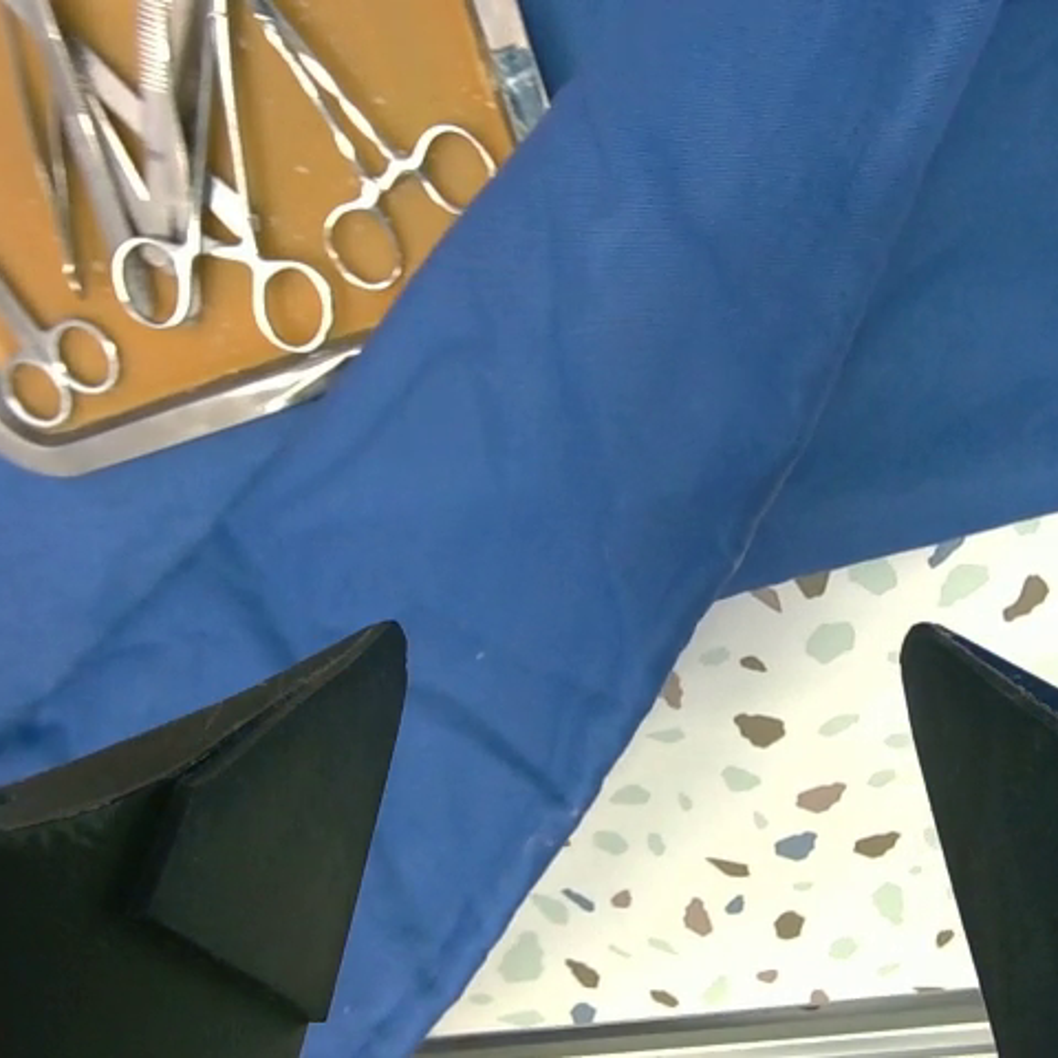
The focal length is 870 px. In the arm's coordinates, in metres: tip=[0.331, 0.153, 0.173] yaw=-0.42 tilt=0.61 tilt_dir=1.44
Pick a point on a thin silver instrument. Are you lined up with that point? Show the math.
Thin silver instrument: pixel (38, 342)
Going straight down, the gripper lands at: (746, 460)
Error right in the image: about -0.268 m
Error up in the image: about 0.037 m
Image right, in the arm's axes = (cos(yaw), sin(yaw)) = (cos(-0.42), sin(-0.42)) = (0.913, -0.408)
Image up, in the arm's axes = (-sin(yaw), cos(yaw)) = (0.408, 0.913)
Move = error right * image right + error up * image up = -0.268 * (0.913, -0.408) + 0.037 * (0.408, 0.913) = (-0.230, 0.143) m
New position = tip + move = (0.331, 0.153) + (-0.230, 0.143) = (0.101, 0.296) m
Length of the move = sqrt((-0.230)^2 + 0.143^2) = 0.271 m
Lined up (within 0.02 m)? 0.271 >= 0.02, so no
